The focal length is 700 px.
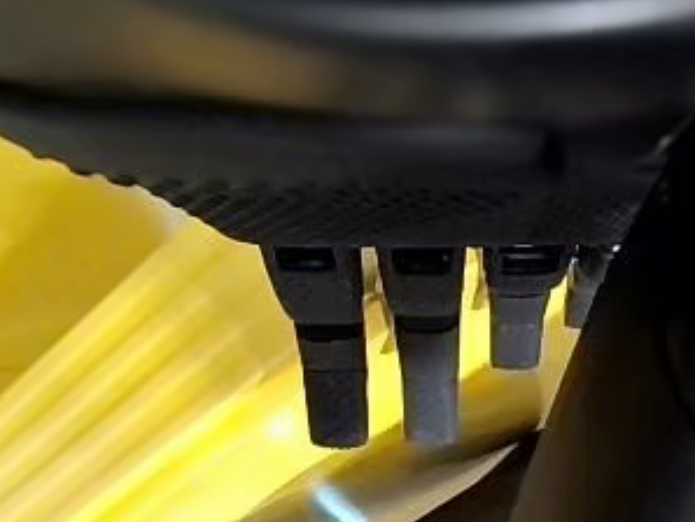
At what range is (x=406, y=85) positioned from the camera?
59 mm

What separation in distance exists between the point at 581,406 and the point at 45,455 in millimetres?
146

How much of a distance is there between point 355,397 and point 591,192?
9.0cm

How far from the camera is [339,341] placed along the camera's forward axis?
0.454 feet

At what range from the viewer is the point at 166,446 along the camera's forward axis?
15.7cm

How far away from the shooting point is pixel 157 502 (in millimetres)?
187

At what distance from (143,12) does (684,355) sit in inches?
1.96

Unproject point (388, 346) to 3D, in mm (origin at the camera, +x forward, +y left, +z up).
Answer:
(166, -9, -20)

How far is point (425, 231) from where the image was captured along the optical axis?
87 millimetres

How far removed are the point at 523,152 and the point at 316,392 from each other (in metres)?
0.092

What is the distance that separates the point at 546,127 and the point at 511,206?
0.017 metres

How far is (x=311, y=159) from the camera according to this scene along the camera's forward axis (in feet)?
0.235

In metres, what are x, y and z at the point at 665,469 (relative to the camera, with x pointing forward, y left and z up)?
(0.051, -0.025, -0.016)

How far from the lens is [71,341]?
6.47 inches

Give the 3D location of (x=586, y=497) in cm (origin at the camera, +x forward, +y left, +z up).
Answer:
(6.0, -2.2, -2.2)

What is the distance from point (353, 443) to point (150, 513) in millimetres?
68

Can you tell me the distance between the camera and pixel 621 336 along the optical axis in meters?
0.059

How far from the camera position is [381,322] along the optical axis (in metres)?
0.159
